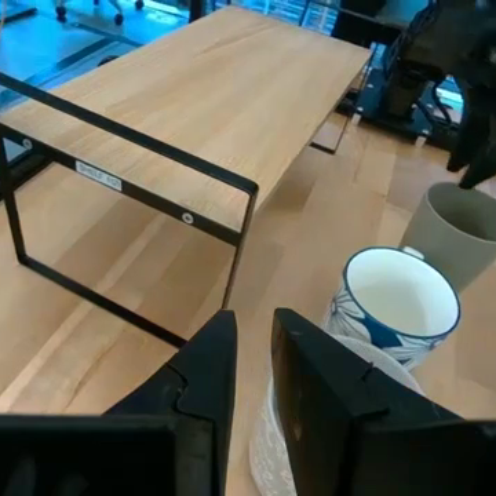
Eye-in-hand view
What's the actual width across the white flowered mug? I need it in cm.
8.0

